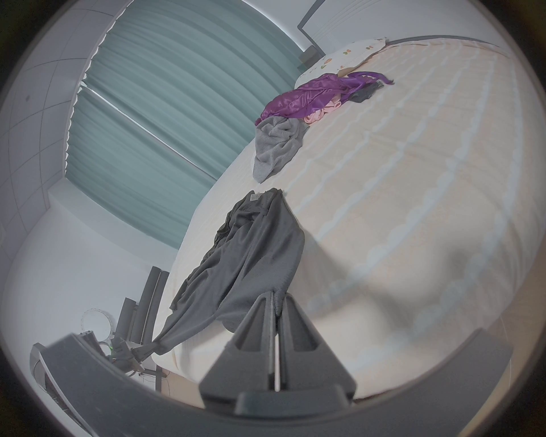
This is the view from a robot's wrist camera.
**What is the depth value of point (199,210)?**
126.5 centimetres

**distance from camera to point (315,219)?**
21.9 centimetres

**distance from camera to point (153,274)?**
183.6 centimetres

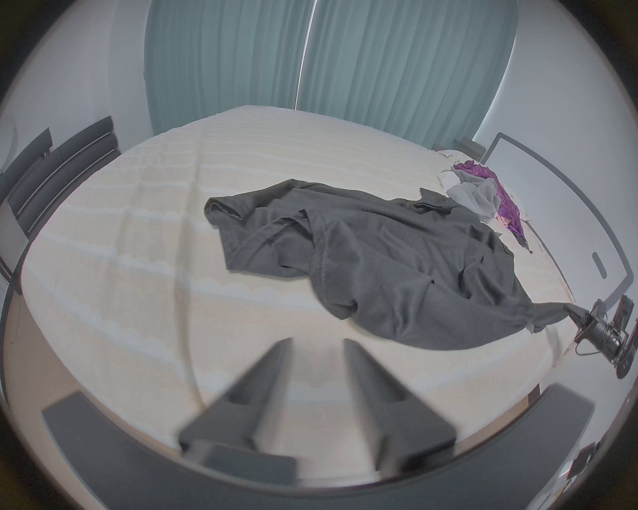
**What is the depth value of point (176,330)?**
11.2 centimetres

**distance from camera to point (299,219)?**
19.3 centimetres

**distance from camera to point (328,321)?**
14.7 centimetres

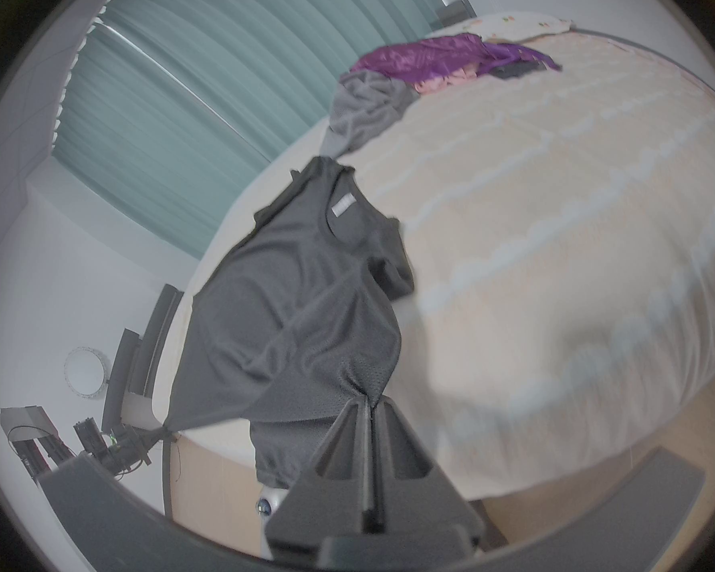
**What is the depth value of point (191,270)?**
215.8 centimetres

**distance from camera to point (318,128)?**
82.5 centimetres

**distance from camera to point (289,217)?**
33.7 centimetres

